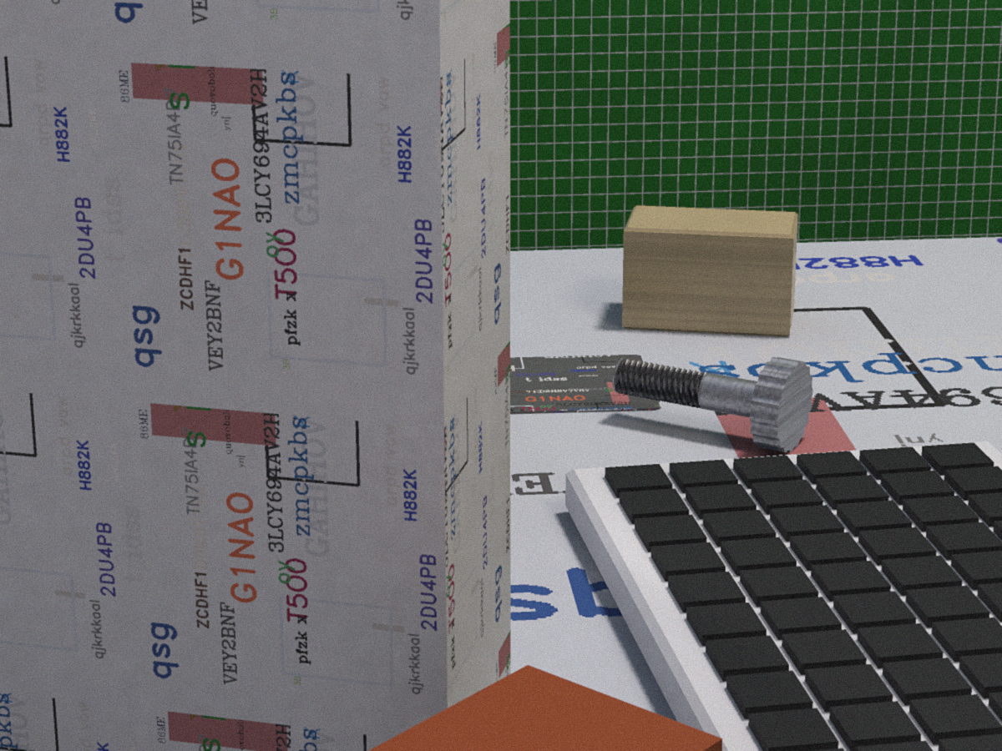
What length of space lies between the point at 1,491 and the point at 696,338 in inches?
14.64

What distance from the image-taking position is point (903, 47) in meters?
1.180

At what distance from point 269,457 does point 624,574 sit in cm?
15.0

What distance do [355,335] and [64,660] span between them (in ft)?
0.349

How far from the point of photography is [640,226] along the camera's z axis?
0.824 meters

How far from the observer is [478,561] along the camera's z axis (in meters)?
0.511

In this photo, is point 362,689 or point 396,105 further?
point 362,689

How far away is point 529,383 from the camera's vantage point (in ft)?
2.556

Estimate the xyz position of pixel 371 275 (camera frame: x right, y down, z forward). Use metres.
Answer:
(-0.026, -0.020, 0.464)

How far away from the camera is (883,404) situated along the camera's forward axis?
762mm

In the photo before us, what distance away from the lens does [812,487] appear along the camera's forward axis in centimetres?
65.7

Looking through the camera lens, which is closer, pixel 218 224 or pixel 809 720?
pixel 218 224

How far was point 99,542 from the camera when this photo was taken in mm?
500

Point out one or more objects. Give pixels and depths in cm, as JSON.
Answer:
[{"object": "bolt", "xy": [760, 400], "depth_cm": 70.8}]

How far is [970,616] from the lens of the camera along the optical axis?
57.2cm

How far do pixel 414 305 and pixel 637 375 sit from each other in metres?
0.280

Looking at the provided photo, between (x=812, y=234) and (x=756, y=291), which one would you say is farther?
(x=812, y=234)

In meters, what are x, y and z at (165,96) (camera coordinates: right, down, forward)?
(-0.067, -0.056, 0.462)
